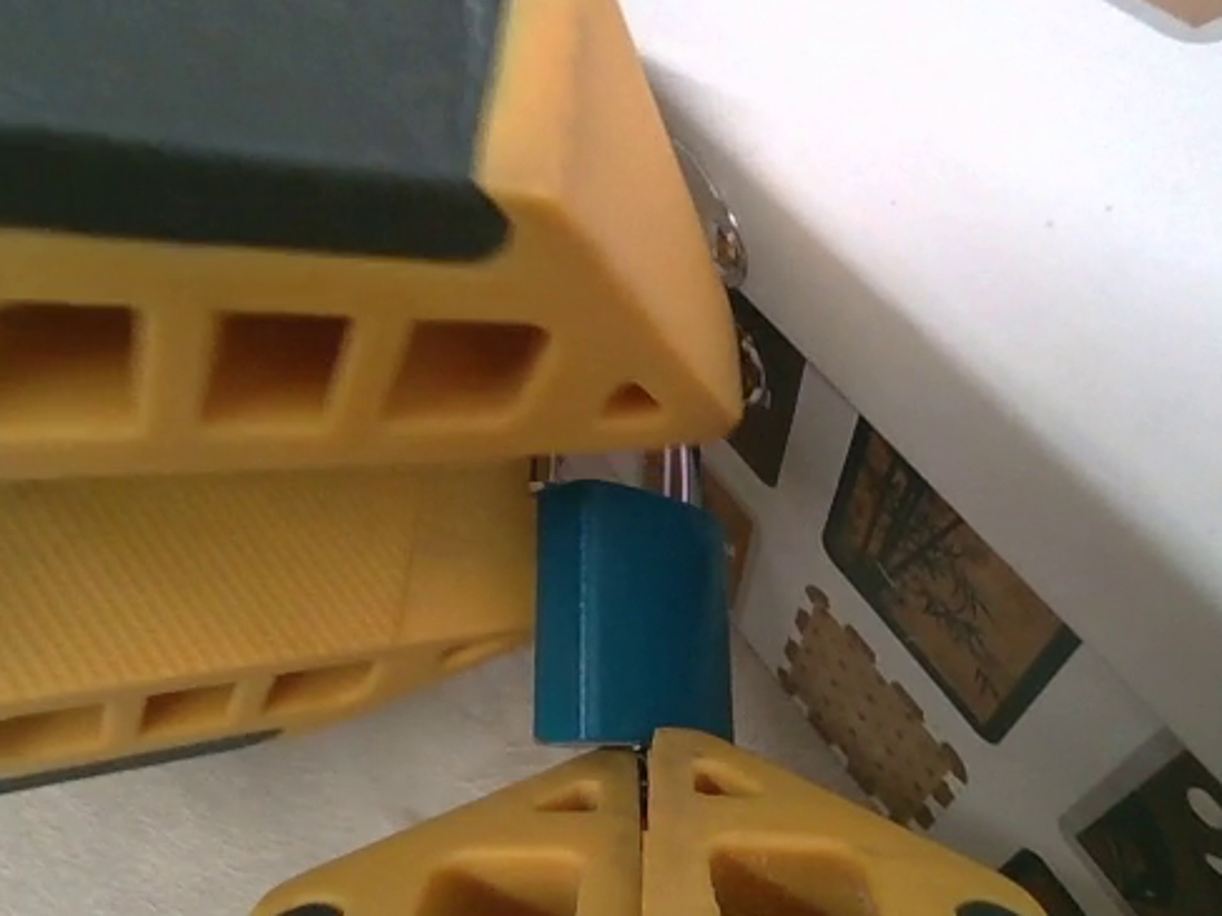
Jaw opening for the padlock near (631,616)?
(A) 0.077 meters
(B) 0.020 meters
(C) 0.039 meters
B

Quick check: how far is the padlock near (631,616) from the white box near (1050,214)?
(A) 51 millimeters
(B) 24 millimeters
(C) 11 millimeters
A

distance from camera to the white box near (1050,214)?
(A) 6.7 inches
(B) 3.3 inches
B

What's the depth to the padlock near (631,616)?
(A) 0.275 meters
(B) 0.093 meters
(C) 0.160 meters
B

